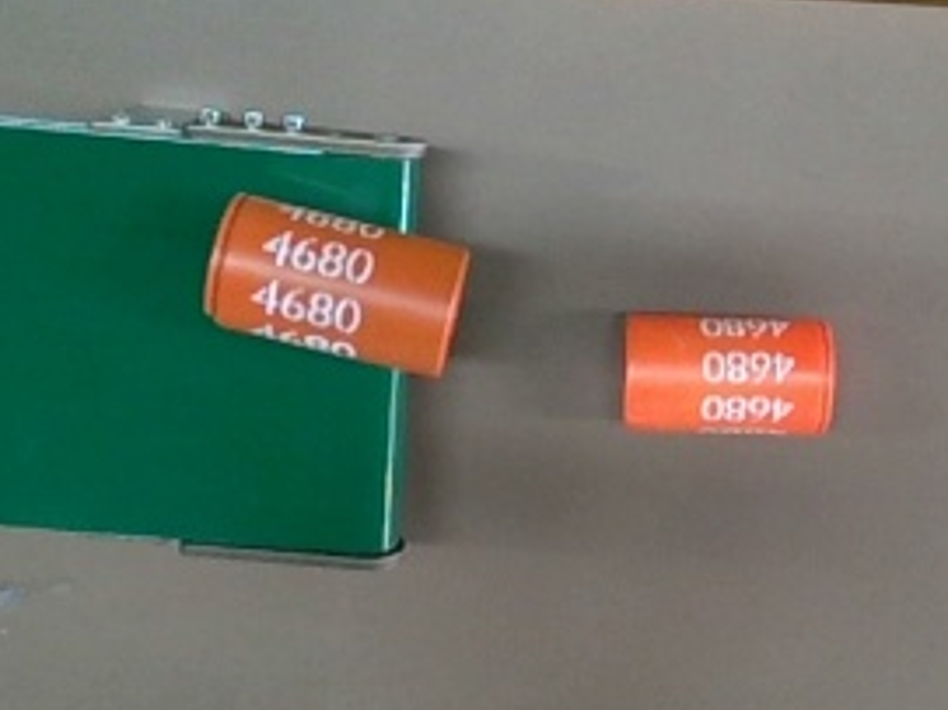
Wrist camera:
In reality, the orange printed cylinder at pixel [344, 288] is 5cm wide.
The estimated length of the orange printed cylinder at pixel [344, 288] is 8cm.
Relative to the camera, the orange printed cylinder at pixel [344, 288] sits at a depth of 46cm.
